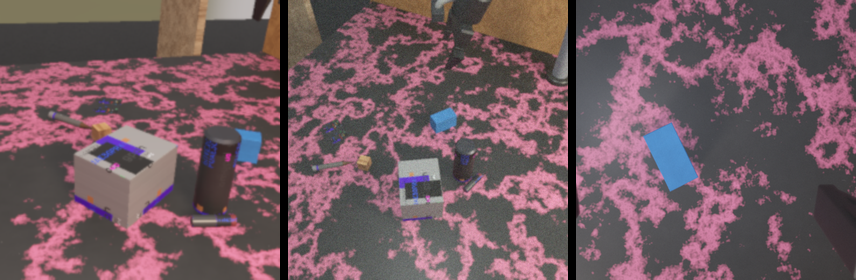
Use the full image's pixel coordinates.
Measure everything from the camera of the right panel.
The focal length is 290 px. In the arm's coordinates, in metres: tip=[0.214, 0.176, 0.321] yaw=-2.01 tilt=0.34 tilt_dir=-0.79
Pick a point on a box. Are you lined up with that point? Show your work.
Box: at (670, 156)
Spot straight below the gripper: (672, 158)
Offset right in the image ≈ -0.002 m
Offset up in the image ≈ 0.001 m
Image right, in the arm's axes = (cos(yaw), sin(yaw)) = (cos(-2.01), sin(-2.01)) = (-0.425, -0.905)
Image up, in the arm's axes = (-sin(yaw), cos(yaw)) = (0.905, -0.425)
Move = offset right × image right + offset up × image up = -0.002 × (-0.425, -0.905) + 0.001 × (0.905, -0.425) = (0.002, 0.001) m
Target = tip + move = (0.214, 0.176) + (0.002, 0.001) = (0.216, 0.177) m
Distance to move = √(0.002² + 0.001²) = 0.002 m
Lined up (within 0.02 m)? 0.002 < 0.02, so yes
